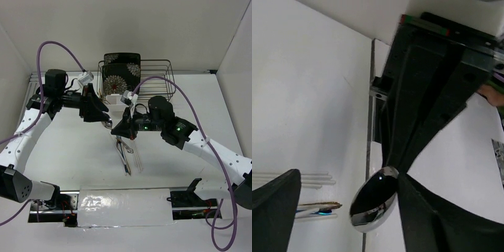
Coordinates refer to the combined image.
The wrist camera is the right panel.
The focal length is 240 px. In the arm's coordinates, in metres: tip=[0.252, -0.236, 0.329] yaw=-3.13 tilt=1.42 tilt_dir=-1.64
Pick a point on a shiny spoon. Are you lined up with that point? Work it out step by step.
Shiny spoon: at (373, 200)
Where the gripper would land if lowered vertically: (267, 244)
Gap right in the picture: about 0.024 m
Gap up in the picture: about -0.009 m, after correcting for the viewing angle (in raw pixels, the point is above the landing spot)
Picture right, in the arm's axes = (cos(yaw), sin(yaw)) = (cos(-3.13), sin(-3.13)) = (-1.000, -0.012)
Picture up, in the arm's axes = (-sin(yaw), cos(yaw)) = (0.012, -1.000)
Move = gap right * picture right + gap up * picture up = 0.024 * (-1.000, -0.012) + (-0.009) * (0.012, -1.000) = (-0.024, 0.009) m
Goal = tip + move = (0.252, -0.236) + (-0.024, 0.009) = (0.228, -0.227) m
Length of the move = sqrt((-0.024)^2 + 0.009^2) = 0.026 m
Lined up (within 0.02 m)? 0.026 >= 0.02, so no
